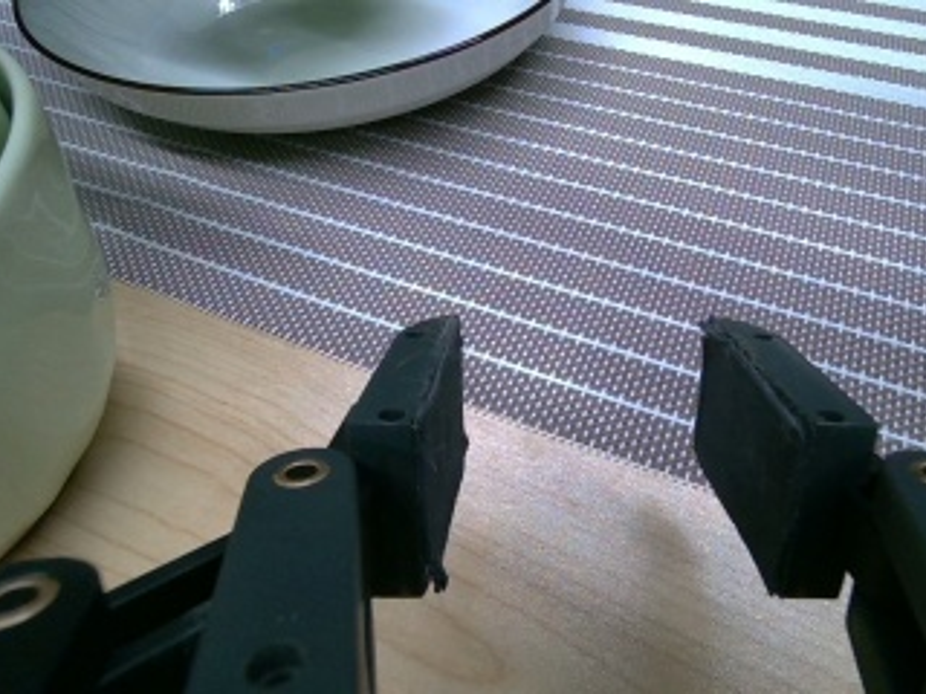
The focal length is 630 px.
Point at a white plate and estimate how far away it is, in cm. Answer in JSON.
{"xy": [244, 65], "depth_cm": 20.9}
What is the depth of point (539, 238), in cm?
16.5
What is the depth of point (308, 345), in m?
0.15
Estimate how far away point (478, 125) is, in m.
0.20
